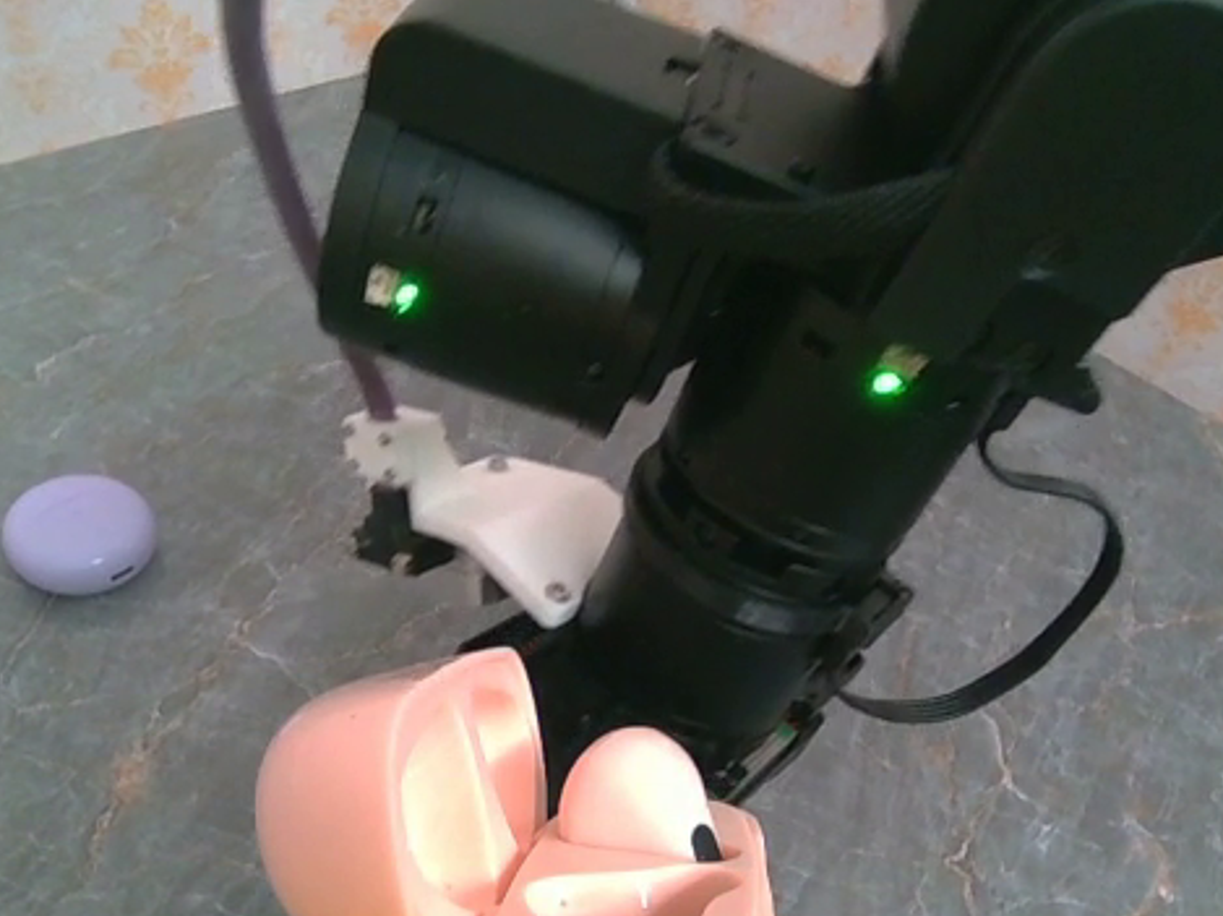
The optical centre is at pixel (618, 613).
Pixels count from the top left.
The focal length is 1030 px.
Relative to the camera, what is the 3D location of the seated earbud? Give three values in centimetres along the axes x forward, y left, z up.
(8.1, -0.1, -1.3)
